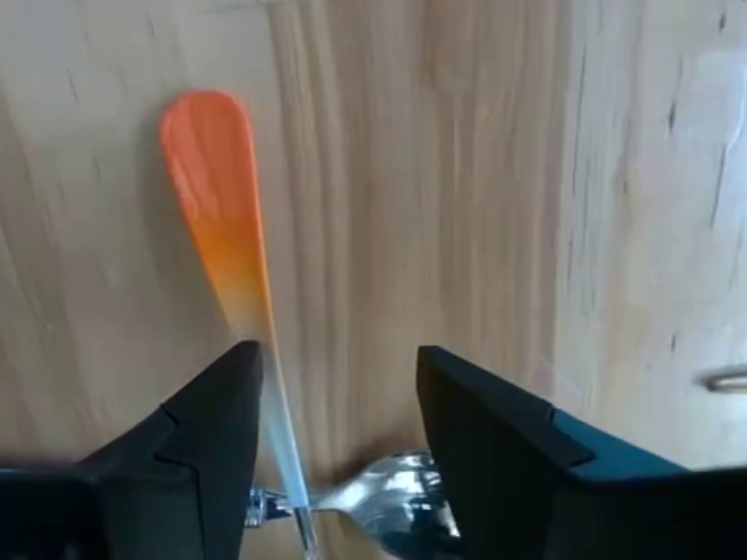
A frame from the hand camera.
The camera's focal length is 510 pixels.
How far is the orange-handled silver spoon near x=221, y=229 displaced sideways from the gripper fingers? Left 2.7 cm
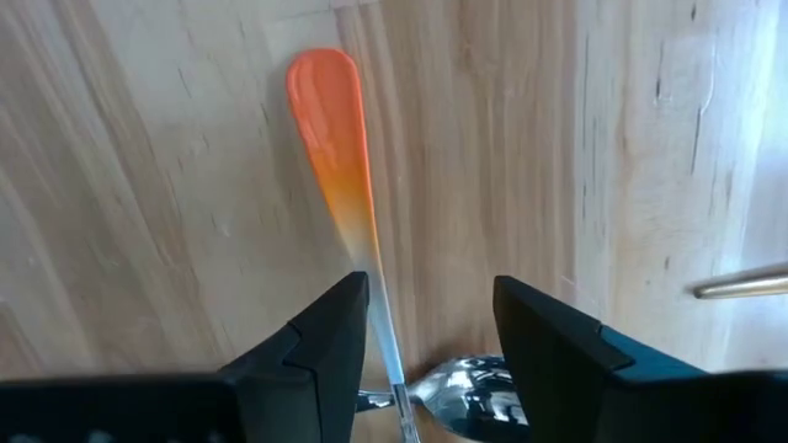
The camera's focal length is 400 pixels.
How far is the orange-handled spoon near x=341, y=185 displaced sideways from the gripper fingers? Left 2.6 cm
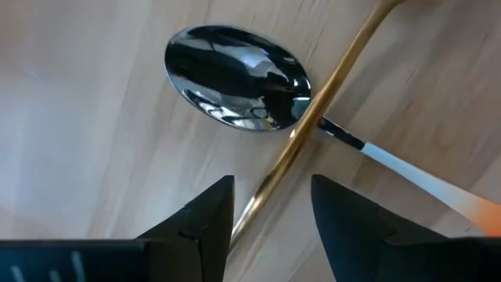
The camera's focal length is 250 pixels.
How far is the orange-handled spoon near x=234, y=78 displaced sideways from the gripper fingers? Left 1.6 cm
